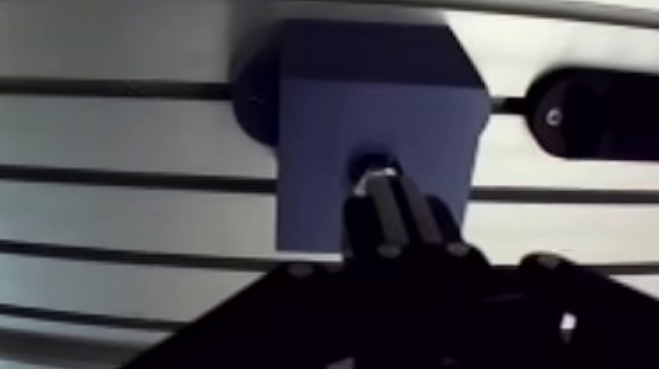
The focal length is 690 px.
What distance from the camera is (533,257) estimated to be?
0.14 meters

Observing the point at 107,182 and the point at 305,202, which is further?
the point at 107,182

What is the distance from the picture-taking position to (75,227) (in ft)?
1.14

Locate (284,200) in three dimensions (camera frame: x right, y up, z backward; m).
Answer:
(-0.017, -0.006, -0.259)

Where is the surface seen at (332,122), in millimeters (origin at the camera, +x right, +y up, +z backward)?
(1, 22, -243)

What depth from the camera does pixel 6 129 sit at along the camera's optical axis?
1.036 ft

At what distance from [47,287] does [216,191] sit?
0.408 ft

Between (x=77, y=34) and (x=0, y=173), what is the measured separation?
0.10m

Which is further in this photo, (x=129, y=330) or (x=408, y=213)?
(x=129, y=330)

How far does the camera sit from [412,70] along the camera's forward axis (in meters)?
0.25

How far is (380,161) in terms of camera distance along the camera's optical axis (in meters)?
0.25

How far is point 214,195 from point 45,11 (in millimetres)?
122

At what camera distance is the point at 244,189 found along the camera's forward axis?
13.40 inches

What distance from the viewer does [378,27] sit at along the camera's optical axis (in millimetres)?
289

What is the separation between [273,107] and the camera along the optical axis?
29.9 cm

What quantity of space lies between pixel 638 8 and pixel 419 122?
0.14 metres

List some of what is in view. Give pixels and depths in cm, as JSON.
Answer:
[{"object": "blue block", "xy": [374, 125], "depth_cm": 24.5}, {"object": "black holder", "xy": [620, 113], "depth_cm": 30.7}]

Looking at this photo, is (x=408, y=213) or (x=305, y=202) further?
(x=305, y=202)
